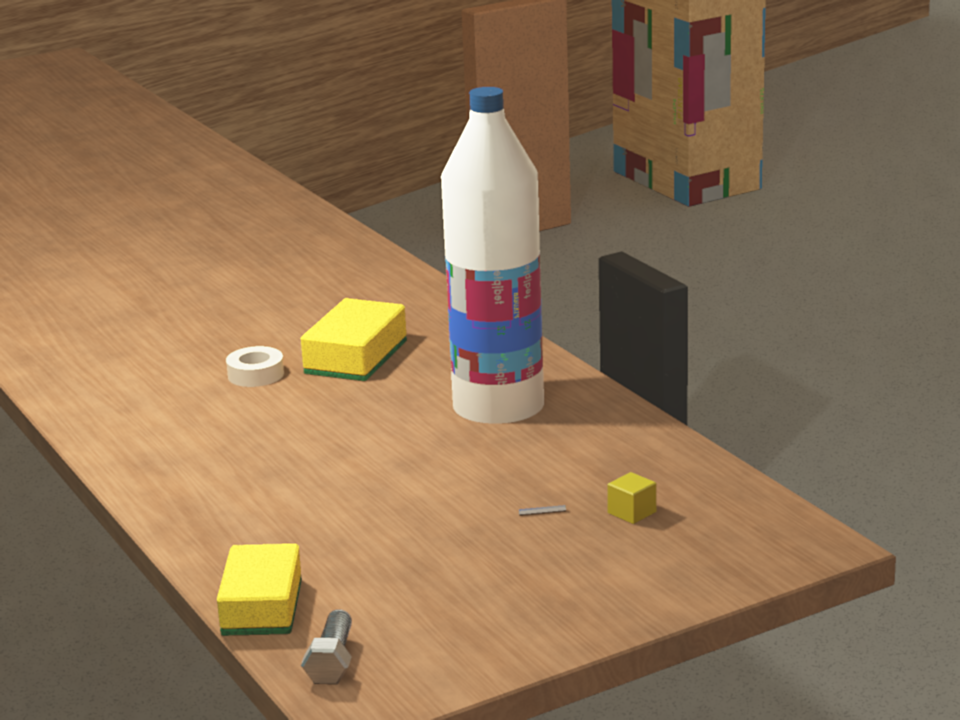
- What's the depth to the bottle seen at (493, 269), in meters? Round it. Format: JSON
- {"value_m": 1.8}
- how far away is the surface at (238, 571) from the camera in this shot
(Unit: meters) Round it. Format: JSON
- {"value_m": 1.6}
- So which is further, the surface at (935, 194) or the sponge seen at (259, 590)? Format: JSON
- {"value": "surface at (935, 194)"}
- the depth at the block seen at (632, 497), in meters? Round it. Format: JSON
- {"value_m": 1.7}
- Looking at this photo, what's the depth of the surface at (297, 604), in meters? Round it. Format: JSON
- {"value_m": 1.6}
